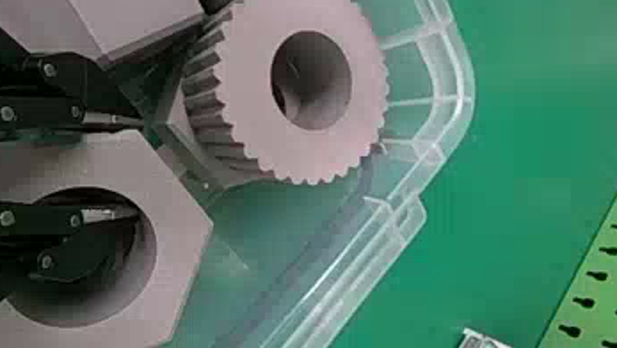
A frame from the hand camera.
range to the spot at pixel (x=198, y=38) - 20 centimetres
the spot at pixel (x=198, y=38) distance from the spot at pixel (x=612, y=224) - 70 centimetres
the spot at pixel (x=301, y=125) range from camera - 23 centimetres
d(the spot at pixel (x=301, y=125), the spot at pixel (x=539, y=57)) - 44 centimetres
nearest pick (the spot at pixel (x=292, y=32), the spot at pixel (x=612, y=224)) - the spot at pixel (x=292, y=32)
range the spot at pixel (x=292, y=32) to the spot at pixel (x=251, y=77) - 3 centimetres
